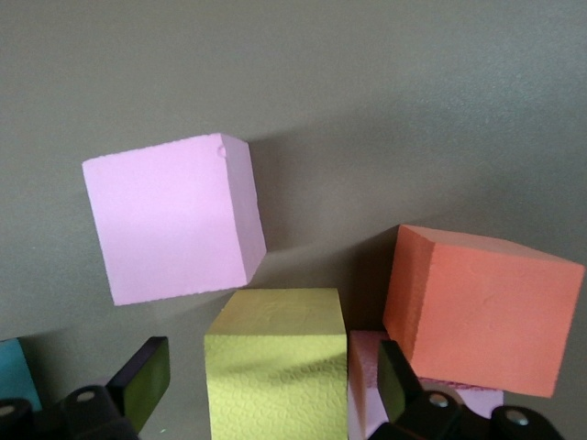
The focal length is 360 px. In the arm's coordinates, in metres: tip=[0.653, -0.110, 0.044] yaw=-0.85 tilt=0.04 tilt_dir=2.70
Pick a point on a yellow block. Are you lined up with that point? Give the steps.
Yellow block: at (275, 362)
Where the gripper would land: (274, 358)
Gap right in the image ≈ 0.002 m
Gap up in the image ≈ 0.005 m
Image right, in the arm's axes = (cos(yaw), sin(yaw)) = (cos(-0.85), sin(-0.85)) = (0.660, -0.751)
Image up, in the arm's axes = (-sin(yaw), cos(yaw)) = (0.751, 0.660)
Move = gap right * image right + gap up * image up = 0.002 * (0.660, -0.751) + 0.005 * (0.751, 0.660) = (0.005, 0.002) m
New position = tip + move = (0.653, -0.110) + (0.005, 0.002) = (0.658, -0.108) m
Length of the move = sqrt(0.005^2 + 0.002^2) = 0.005 m
Lined up (within 0.02 m)? 0.005 < 0.02, so yes
